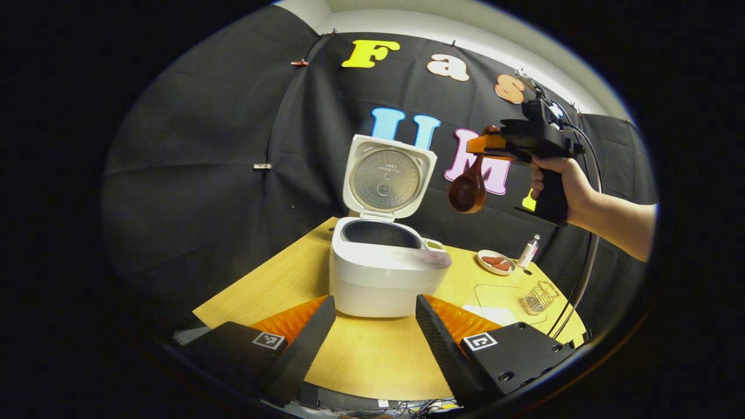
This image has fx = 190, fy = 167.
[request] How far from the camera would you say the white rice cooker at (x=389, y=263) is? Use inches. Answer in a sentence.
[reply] The depth of the white rice cooker at (x=389, y=263) is 11.2 in.
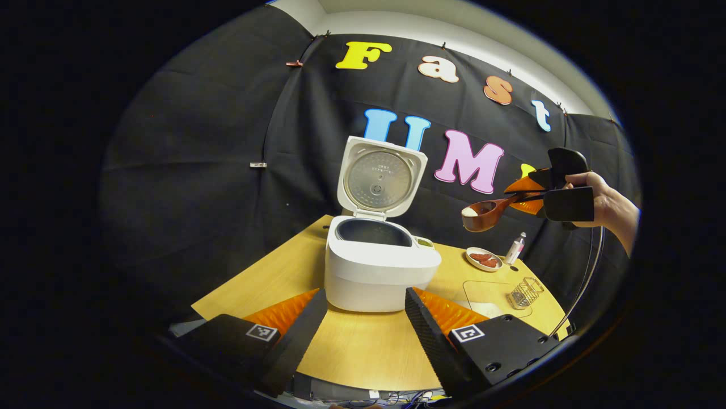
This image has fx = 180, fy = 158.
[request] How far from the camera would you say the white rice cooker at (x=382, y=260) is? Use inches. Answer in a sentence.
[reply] The depth of the white rice cooker at (x=382, y=260) is 11.7 in.
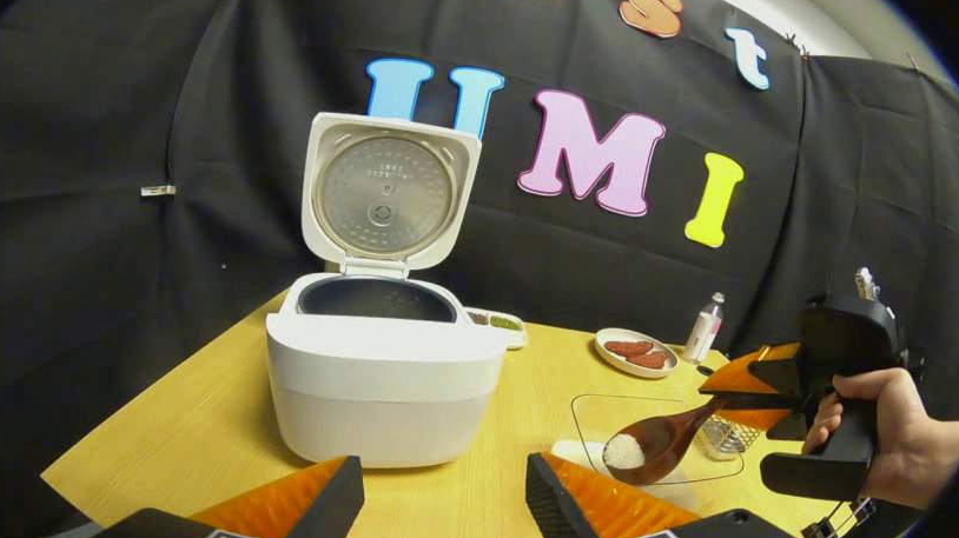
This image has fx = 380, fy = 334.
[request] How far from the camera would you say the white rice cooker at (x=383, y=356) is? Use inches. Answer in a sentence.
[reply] The depth of the white rice cooker at (x=383, y=356) is 11.8 in.
